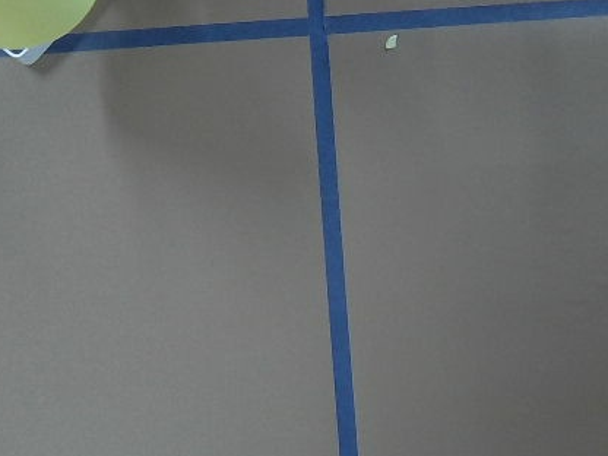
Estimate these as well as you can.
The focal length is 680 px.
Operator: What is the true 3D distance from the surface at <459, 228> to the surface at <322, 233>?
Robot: 74 mm
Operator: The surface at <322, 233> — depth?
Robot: 366 mm
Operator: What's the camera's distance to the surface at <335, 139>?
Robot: 368 mm
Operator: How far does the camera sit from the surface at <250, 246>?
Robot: 366 mm
